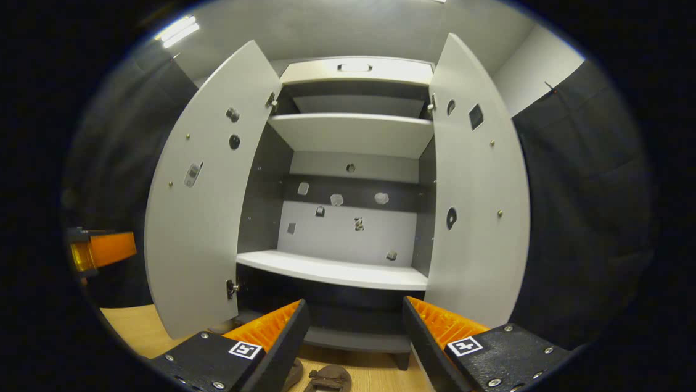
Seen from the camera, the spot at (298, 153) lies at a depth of 78.2 cm.
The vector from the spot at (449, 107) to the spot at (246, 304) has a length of 77.9 cm.
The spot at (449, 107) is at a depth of 33.3 cm.
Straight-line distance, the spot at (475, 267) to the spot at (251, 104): 59.2 cm.
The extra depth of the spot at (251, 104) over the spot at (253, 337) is 33.5 cm.
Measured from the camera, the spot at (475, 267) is 19.8 cm away.
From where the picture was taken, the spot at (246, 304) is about 44.3 cm away.
